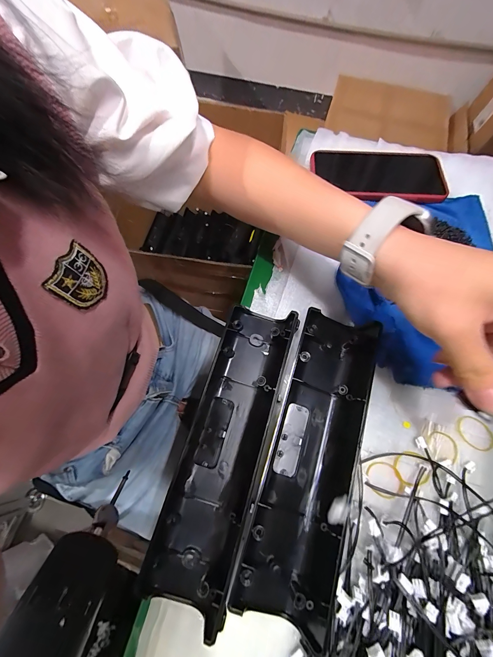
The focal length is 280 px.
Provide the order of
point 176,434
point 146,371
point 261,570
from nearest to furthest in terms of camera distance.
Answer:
point 261,570
point 146,371
point 176,434

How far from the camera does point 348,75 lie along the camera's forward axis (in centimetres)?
129.1

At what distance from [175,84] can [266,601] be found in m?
0.41

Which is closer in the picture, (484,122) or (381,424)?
(381,424)

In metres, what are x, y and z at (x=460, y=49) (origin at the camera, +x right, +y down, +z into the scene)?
(0.824, -1.074, 1.064)

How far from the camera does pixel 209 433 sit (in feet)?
0.85

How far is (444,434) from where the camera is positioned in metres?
0.26

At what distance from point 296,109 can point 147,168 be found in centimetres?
171.8

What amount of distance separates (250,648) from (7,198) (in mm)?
346

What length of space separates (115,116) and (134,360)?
269 mm

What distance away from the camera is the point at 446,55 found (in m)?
1.11

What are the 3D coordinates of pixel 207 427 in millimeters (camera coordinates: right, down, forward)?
(-36, 94, 260)

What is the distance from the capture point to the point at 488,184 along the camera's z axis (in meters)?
0.37

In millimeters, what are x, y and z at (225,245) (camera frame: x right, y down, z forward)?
(-87, -350, 1162)

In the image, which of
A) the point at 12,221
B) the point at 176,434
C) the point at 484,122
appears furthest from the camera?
the point at 484,122

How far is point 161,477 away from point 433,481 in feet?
1.23

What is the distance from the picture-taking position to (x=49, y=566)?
12.9 centimetres

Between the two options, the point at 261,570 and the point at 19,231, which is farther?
the point at 261,570

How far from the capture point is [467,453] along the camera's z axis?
251 mm

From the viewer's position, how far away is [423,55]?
1127 mm

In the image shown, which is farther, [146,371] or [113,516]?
[146,371]

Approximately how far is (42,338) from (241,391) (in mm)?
167

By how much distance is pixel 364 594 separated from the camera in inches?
8.13
